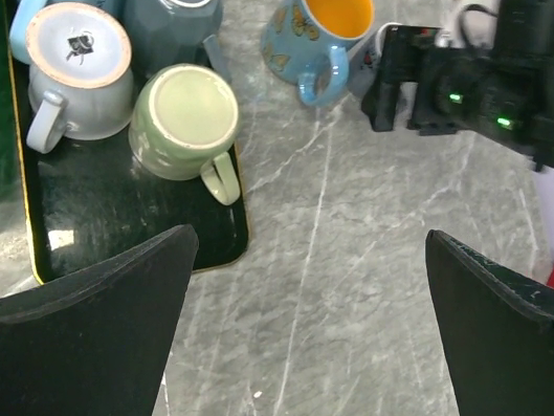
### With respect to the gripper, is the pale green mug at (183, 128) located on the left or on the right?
left

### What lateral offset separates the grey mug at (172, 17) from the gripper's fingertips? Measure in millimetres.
left: 118

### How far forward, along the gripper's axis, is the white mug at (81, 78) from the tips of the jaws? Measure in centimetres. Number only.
16.3

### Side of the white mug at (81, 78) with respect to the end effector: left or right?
left

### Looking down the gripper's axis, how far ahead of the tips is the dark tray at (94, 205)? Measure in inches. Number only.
5.3

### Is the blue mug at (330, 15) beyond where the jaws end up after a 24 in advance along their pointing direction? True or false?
False.

